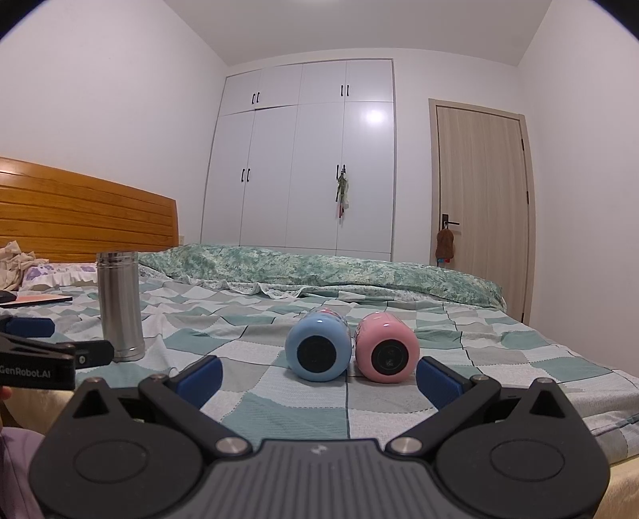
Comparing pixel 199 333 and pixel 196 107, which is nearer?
pixel 199 333

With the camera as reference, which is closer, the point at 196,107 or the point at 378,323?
the point at 378,323

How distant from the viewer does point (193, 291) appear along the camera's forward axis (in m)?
1.016

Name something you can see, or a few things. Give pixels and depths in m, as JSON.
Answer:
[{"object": "blue cup", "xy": [318, 345], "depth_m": 0.339}, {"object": "steel flask", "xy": [119, 305], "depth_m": 0.323}, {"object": "pink cup", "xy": [385, 346], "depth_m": 0.341}, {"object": "wooden headboard", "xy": [80, 216], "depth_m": 1.216}, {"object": "folded green quilt", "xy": [319, 270], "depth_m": 1.182}]

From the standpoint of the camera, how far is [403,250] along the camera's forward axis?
2.210 m

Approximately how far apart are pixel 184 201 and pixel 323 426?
2530mm

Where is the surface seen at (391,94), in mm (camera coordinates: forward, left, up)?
(2131, -605, 1675)

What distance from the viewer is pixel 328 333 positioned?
1.116ft

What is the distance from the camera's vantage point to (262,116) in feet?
7.851

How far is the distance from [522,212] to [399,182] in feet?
3.498

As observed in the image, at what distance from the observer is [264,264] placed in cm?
132.1

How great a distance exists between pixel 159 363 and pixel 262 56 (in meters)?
3.222

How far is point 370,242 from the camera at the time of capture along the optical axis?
7.417 feet

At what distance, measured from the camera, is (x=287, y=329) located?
21.96 inches

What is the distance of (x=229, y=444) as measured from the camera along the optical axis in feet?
0.185

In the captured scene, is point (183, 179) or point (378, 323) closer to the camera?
point (378, 323)

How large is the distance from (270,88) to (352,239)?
1703mm

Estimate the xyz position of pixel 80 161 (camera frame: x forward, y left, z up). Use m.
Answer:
(1.212, 1.443, 0.755)
